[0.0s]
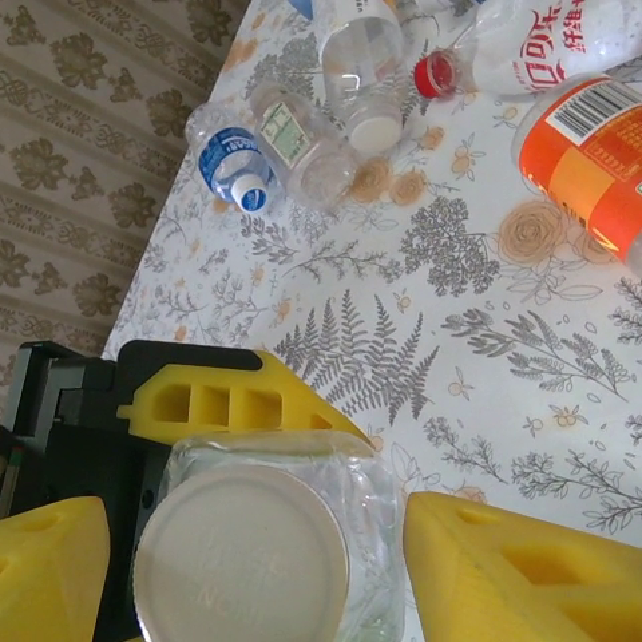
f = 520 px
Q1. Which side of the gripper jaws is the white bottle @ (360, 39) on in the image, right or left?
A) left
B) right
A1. B) right

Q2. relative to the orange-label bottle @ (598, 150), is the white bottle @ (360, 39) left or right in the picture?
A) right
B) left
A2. B) left

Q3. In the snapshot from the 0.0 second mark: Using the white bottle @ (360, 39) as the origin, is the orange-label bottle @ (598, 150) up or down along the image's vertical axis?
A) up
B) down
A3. B) down

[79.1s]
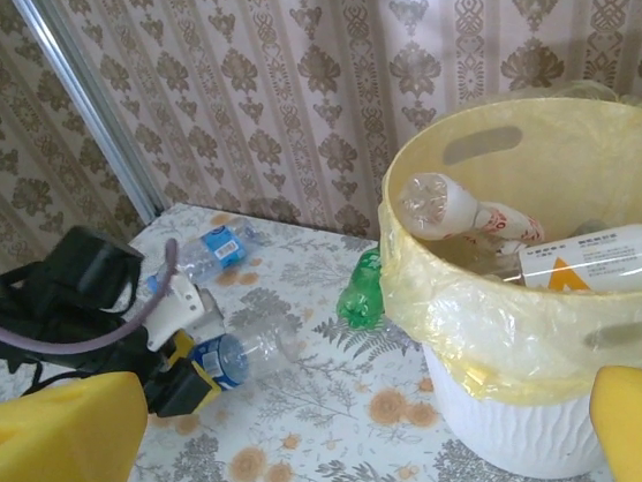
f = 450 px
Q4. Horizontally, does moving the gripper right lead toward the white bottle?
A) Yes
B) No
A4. A) Yes

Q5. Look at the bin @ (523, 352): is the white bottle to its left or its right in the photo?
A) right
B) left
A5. A) right

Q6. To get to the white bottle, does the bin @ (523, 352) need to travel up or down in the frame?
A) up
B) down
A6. A) up

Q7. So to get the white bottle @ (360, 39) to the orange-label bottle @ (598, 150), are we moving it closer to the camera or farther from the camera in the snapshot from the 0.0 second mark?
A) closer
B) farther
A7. A) closer

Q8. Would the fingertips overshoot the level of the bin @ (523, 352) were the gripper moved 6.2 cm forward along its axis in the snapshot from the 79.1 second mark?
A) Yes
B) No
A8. B) No

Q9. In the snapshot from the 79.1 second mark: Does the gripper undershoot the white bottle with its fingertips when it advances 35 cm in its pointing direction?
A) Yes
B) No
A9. B) No

